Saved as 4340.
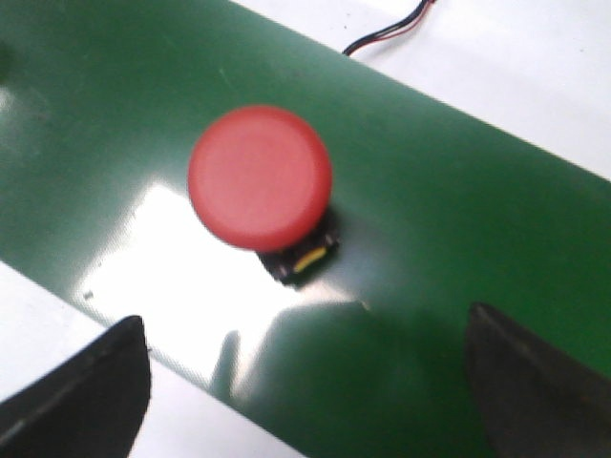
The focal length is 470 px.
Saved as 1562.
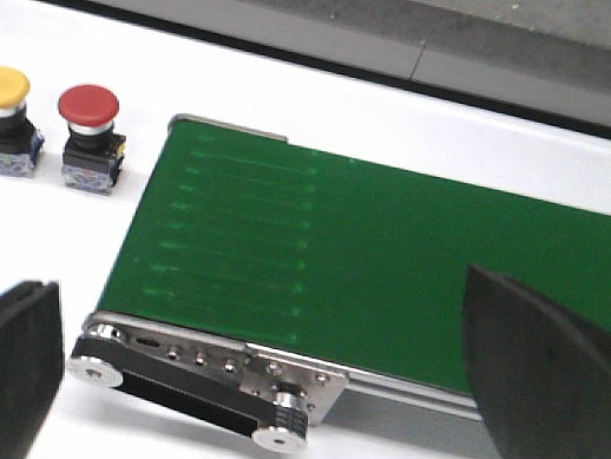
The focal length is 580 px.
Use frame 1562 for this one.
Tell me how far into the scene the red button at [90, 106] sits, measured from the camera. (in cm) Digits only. 37.9
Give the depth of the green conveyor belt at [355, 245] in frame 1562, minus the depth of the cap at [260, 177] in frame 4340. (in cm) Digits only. 22.2
